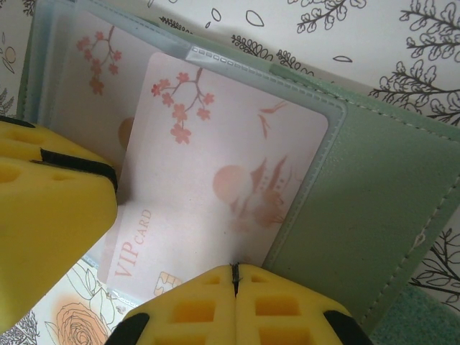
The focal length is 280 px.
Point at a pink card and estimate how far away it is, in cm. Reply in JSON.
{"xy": [221, 152], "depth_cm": 8.5}
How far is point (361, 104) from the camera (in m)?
0.073
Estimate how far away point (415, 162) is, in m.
0.070
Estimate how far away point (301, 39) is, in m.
0.081
